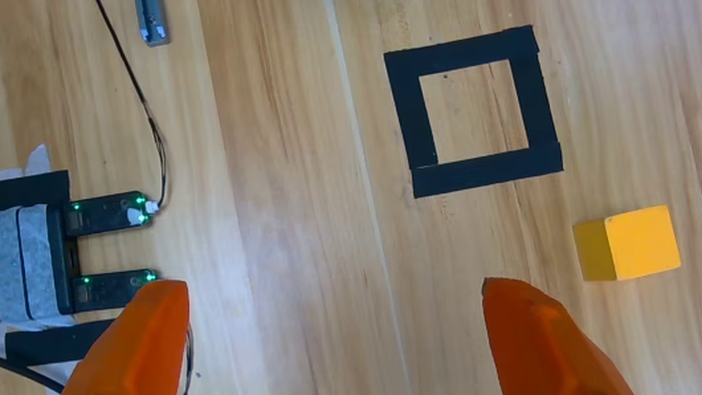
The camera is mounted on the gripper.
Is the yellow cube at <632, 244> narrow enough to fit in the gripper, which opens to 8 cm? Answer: yes
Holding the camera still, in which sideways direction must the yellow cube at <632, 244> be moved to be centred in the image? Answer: left
